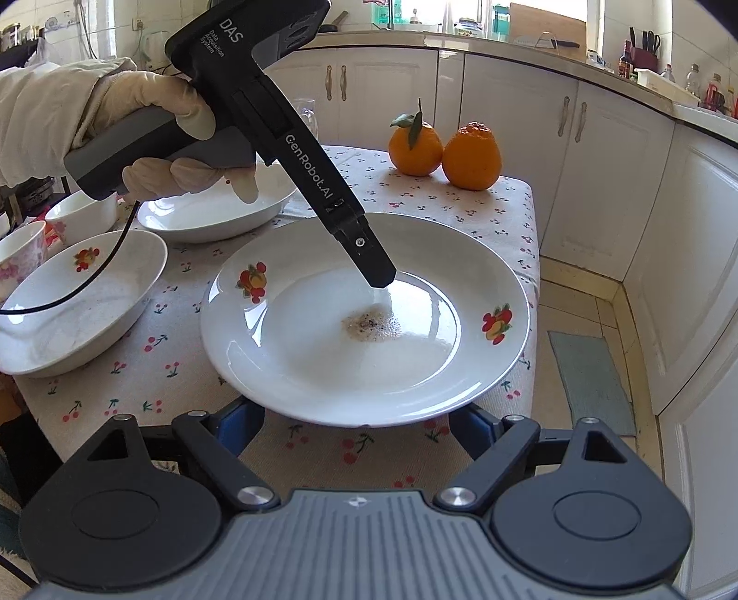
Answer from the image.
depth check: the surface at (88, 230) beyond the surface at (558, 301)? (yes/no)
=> No
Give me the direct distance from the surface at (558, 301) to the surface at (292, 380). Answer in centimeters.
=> 120.7 cm
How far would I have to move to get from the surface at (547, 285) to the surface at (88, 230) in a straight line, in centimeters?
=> 134.2 cm
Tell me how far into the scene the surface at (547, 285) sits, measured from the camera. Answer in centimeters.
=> 116.0 cm
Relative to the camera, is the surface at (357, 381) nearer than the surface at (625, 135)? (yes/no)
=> Yes
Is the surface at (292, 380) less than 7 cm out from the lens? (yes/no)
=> No
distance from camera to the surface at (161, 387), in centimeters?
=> 17.6 cm
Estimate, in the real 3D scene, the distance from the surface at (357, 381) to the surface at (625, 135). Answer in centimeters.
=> 119.4 cm
